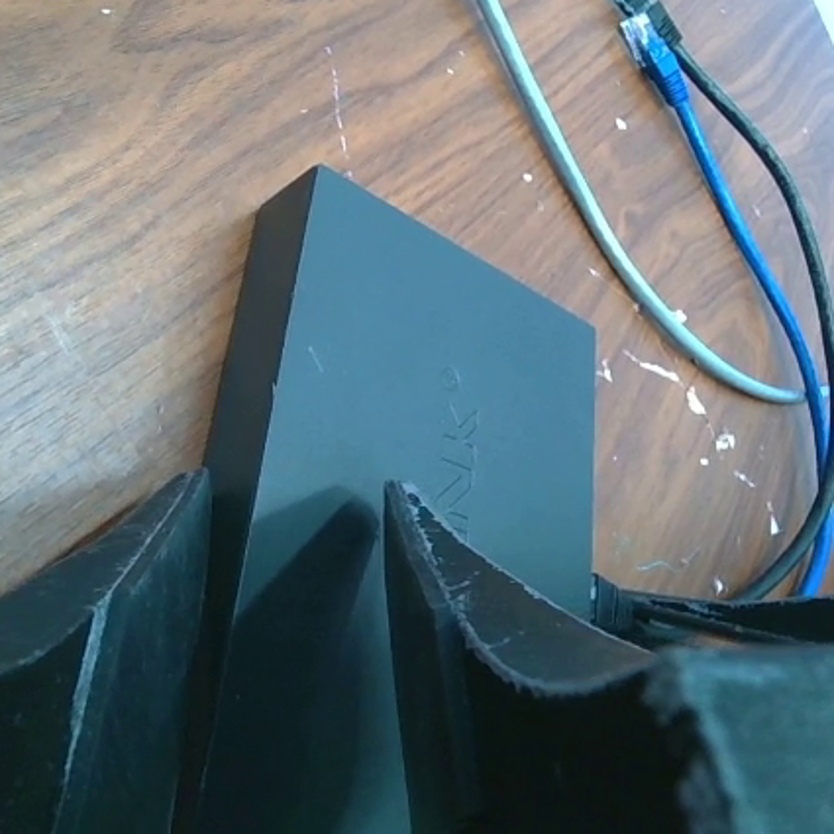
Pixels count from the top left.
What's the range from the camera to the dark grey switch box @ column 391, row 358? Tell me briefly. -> That's 16.2 centimetres.
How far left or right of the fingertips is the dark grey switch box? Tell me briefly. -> Maybe 1.9 centimetres to the right.
